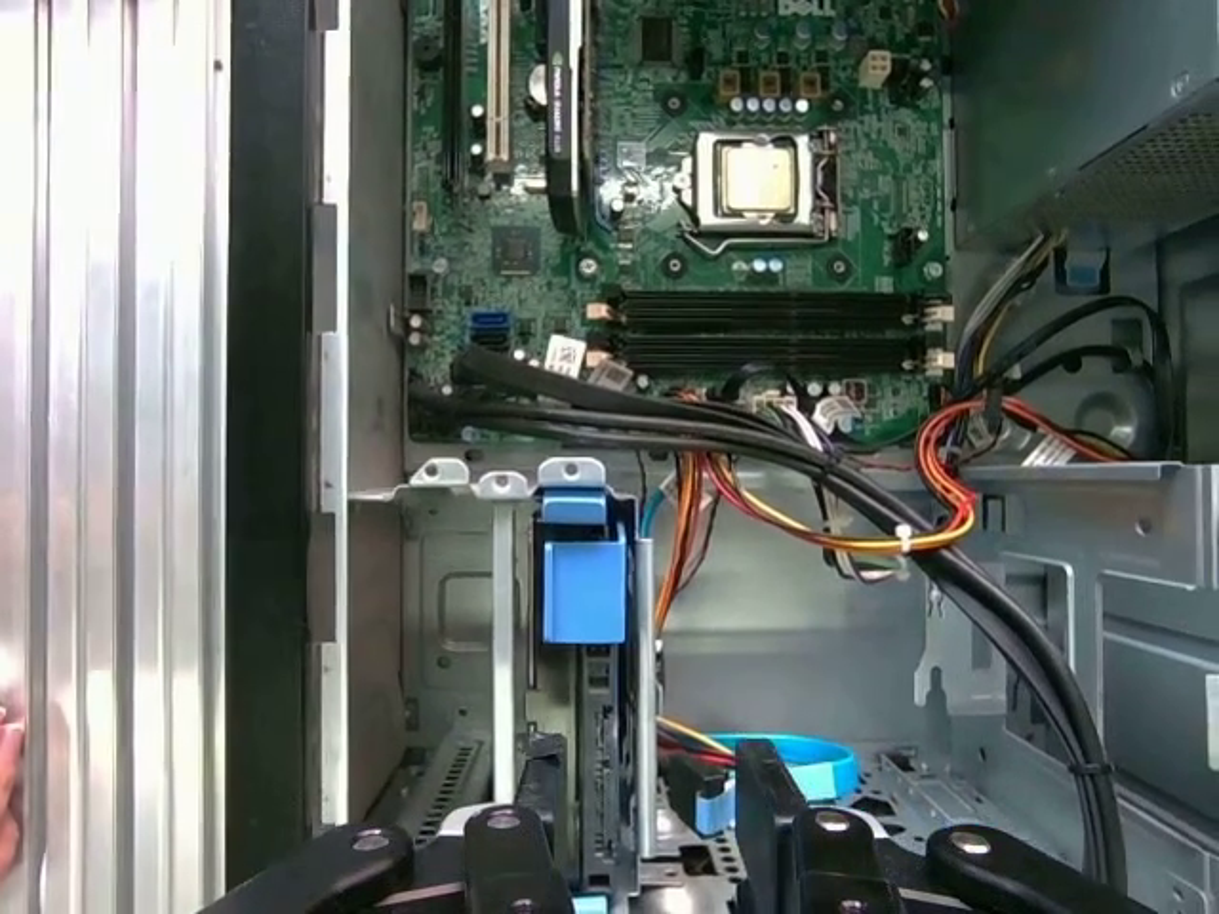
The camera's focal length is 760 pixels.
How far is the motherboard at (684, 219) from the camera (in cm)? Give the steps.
True size ≈ 24.4 cm
Endpoints: (408, 219), (945, 219)
Apparent size = 945 - 408 = 537 px
Distance = focal length · true size / apparent size = 760 · 24.4 / 537 = 34.5 cm
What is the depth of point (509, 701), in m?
0.198
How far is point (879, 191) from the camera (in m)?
0.343
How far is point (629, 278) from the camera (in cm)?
33.8
